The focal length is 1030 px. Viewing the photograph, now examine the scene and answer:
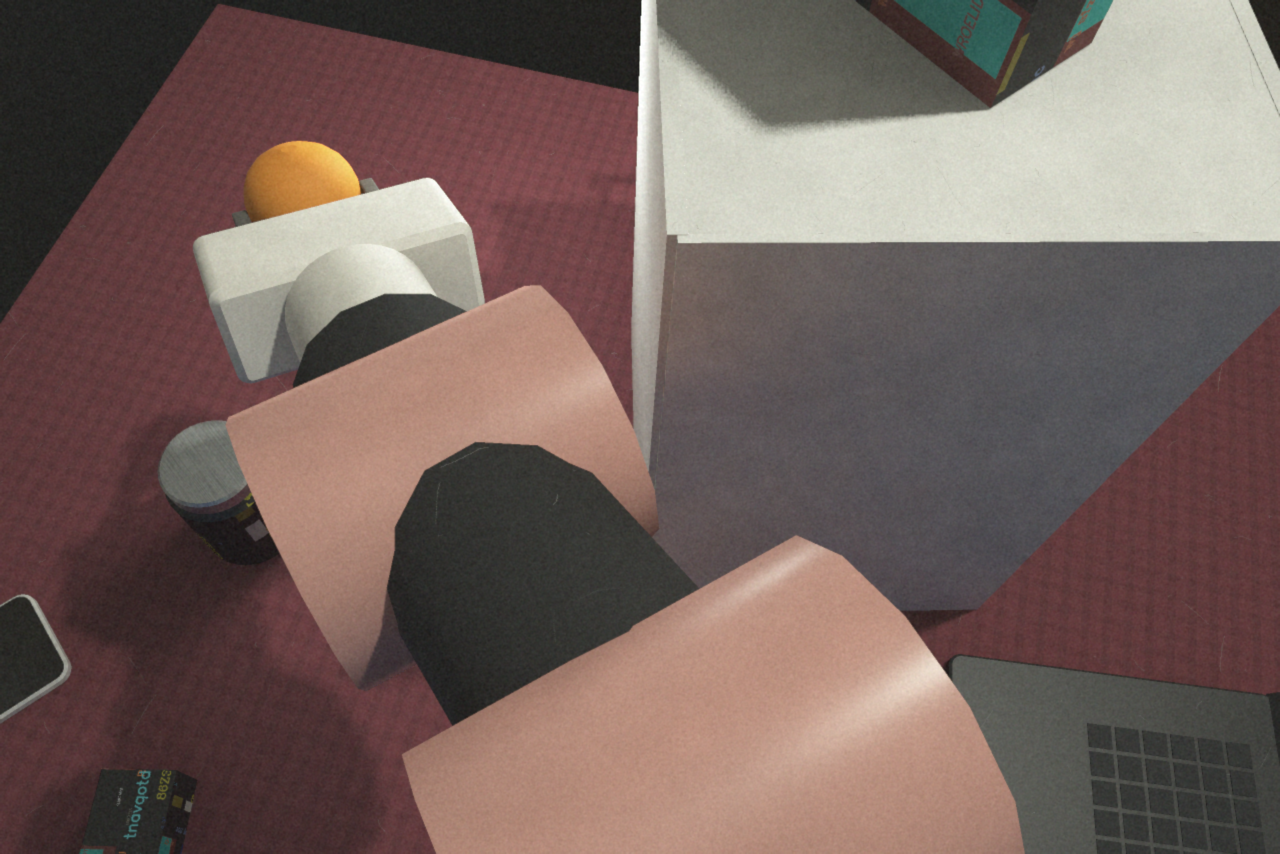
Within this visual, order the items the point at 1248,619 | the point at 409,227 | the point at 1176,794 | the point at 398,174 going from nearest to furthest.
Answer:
the point at 409,227
the point at 1176,794
the point at 1248,619
the point at 398,174

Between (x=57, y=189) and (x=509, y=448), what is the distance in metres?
2.048

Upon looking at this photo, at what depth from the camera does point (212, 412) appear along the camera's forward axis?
826 millimetres

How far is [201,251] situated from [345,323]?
0.407 feet

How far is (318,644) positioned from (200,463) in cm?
15.5

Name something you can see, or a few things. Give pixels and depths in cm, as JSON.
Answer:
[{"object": "jar", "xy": [214, 494], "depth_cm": 67.5}]

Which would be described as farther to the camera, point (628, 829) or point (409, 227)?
point (409, 227)

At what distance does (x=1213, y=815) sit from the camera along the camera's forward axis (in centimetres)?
68.6

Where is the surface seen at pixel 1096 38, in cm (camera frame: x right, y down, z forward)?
(19.2, -16.3, 43.1)

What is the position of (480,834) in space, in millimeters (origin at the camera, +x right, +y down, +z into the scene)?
(-34, 87, 218)

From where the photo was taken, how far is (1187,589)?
77.6cm

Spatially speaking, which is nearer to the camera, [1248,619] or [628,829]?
[628,829]

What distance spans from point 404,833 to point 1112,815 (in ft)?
1.546

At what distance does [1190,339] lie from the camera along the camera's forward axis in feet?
1.444

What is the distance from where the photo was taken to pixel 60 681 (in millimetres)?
716

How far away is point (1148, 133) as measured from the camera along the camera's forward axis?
0.406 m

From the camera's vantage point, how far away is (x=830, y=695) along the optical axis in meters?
0.231

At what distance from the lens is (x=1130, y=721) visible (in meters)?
0.715
